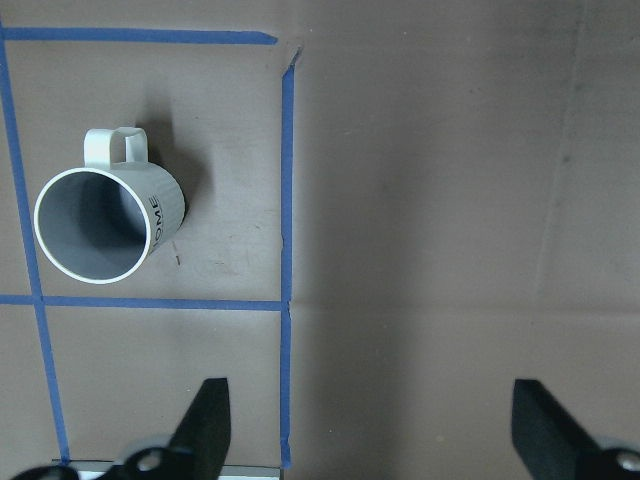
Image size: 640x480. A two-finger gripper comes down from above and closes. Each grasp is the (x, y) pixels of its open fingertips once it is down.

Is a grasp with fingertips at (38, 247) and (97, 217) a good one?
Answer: Yes

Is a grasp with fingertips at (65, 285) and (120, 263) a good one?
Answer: No

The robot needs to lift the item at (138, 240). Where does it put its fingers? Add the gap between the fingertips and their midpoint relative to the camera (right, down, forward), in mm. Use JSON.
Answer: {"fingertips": [[131, 214], [185, 191]], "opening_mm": 47, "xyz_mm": [-131, -28, 359]}

